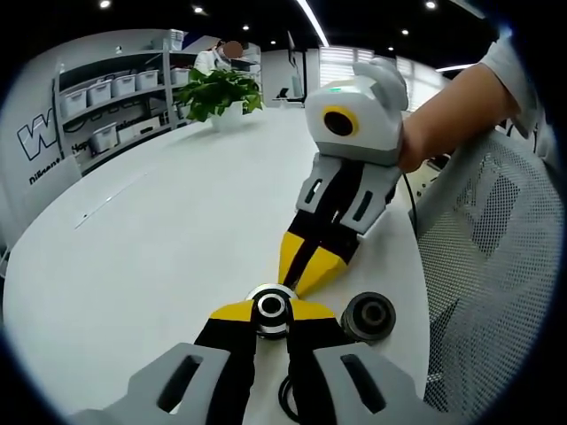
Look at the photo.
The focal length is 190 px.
What depth would a depth sensor at the camera report for point (x=165, y=76)?
About 148.1 cm
If I drew a straight line from point (x=165, y=76) to point (x=337, y=223), how long would it be?
About 259.7 cm
Is the distance from the camera to point (x=345, y=272) smaller than the distance from the camera to point (x=370, y=68)?
No
Does point (x=248, y=150) lie farther from the camera than point (x=337, y=223)?
Yes
